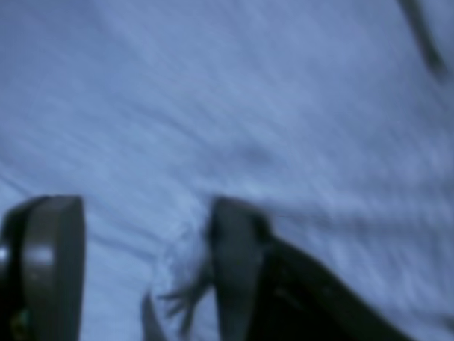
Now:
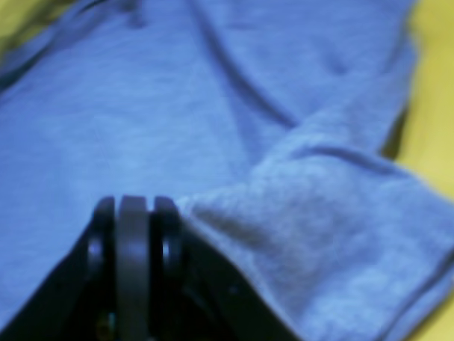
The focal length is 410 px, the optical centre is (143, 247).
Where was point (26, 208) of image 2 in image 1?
[35, 43]
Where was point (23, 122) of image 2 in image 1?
out of view
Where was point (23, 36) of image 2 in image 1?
out of view
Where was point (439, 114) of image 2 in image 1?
out of view
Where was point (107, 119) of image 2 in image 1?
out of view
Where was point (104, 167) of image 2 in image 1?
out of view
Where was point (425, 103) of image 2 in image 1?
out of view
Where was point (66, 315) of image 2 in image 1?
on the gripper
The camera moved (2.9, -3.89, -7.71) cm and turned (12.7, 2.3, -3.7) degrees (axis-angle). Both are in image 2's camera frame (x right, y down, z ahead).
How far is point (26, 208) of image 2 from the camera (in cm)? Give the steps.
Match in image 1: (35, 43)
Lens distortion: small
Corrected for the turn = (35, 43) rotated by (-12.7, -2.3, 3.7) degrees = (36, 139)
Parallax in y = 139 - 208 = -69 px
Pixels from centre = 139 - 247 = -108 px
Depth = (focal length * move down - pixels from centre * move ahead) / parallax = (410 * (-3.89) - (-108) * (-7.71)) / (-69) = (-1594.9 - 832.68) / (-69) = -2427.58 / (-69) = 35.2 cm
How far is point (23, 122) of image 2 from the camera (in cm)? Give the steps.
Match in image 1: out of view, so can't triangulate
Depth ≈ 39.6 cm
